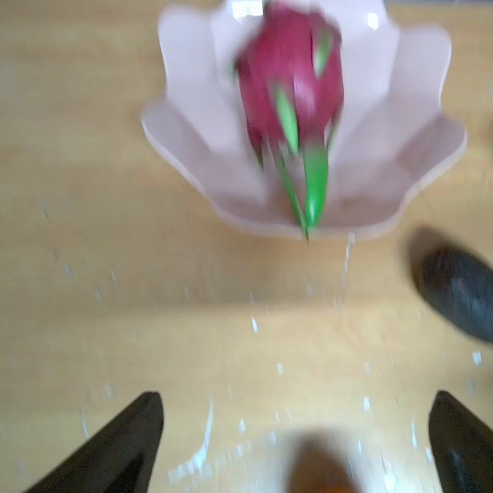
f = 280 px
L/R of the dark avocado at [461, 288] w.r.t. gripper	right
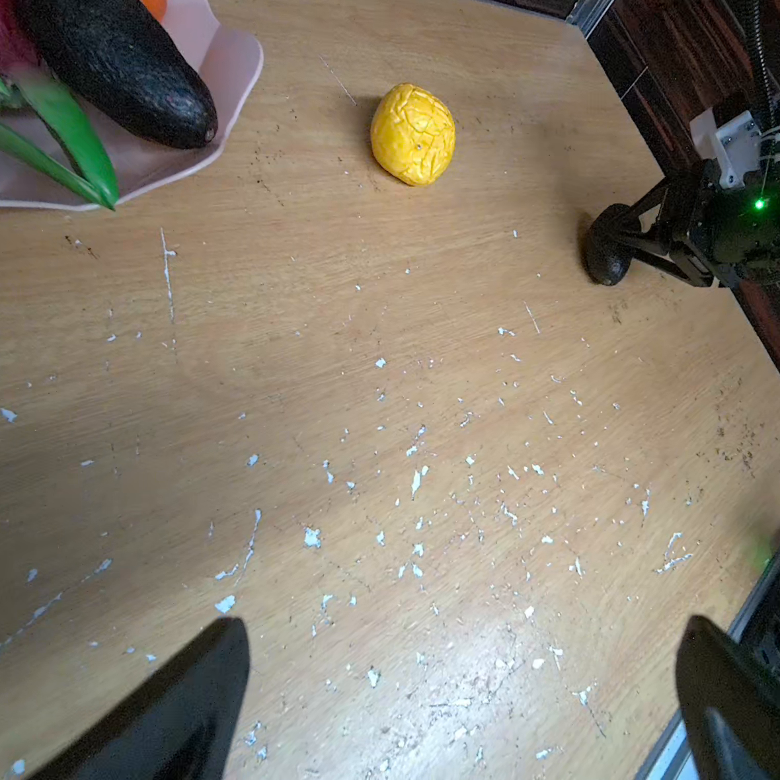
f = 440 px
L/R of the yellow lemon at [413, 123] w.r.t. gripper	left
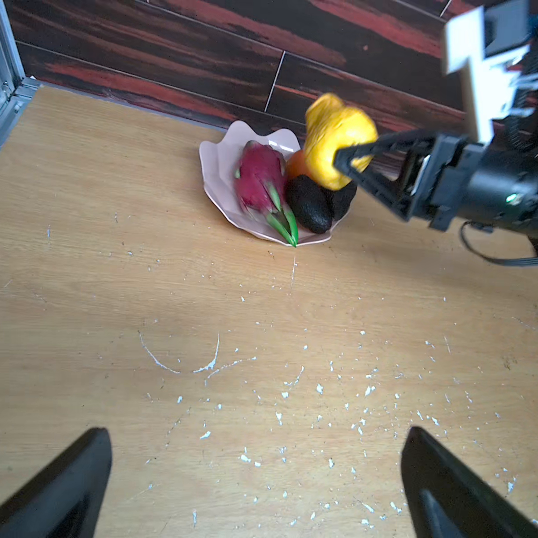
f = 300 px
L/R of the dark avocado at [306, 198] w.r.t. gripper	right
